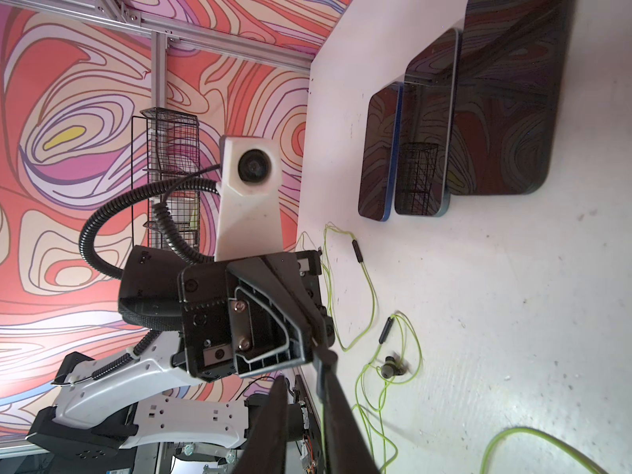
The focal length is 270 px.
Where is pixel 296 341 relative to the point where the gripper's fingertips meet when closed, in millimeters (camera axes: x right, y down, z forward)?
(-6, -8, 21)

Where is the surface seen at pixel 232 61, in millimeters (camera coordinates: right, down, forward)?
(-222, -430, 690)

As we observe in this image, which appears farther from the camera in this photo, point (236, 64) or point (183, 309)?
point (236, 64)

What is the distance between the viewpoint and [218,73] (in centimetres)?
68.5

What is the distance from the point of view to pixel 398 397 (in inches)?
11.39

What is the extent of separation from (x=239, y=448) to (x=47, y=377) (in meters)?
0.604

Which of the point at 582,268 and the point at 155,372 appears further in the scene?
the point at 155,372

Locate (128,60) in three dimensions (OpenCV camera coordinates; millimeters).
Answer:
(-437, -384, 601)

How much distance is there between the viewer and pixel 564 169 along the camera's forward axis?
158 mm

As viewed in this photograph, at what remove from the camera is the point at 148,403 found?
0.405 meters

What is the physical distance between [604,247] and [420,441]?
0.704 feet

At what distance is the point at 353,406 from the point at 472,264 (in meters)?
0.280

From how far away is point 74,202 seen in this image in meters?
0.620

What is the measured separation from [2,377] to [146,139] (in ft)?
2.197

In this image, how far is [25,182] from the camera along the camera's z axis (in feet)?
1.910

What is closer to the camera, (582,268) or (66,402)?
(582,268)

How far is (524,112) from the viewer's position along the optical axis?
0.175 metres

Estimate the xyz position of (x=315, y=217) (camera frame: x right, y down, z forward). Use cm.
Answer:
(-0.4, -4.3, 61.4)

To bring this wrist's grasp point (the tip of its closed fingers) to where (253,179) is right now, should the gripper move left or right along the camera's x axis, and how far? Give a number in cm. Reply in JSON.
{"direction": "left", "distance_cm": 3.9}

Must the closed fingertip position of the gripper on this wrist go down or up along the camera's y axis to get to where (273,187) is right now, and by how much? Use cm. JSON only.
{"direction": "up", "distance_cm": 8.2}

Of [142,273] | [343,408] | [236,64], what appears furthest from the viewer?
[236,64]

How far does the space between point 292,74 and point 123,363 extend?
72.6 centimetres

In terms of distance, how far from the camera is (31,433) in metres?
0.284

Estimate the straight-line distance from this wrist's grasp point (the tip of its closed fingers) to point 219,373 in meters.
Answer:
0.110

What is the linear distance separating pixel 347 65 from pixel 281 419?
1.724 ft

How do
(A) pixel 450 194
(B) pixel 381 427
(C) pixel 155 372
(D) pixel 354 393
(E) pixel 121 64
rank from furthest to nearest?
(E) pixel 121 64 → (D) pixel 354 393 → (B) pixel 381 427 → (C) pixel 155 372 → (A) pixel 450 194

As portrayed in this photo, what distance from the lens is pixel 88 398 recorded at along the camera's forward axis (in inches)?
11.53
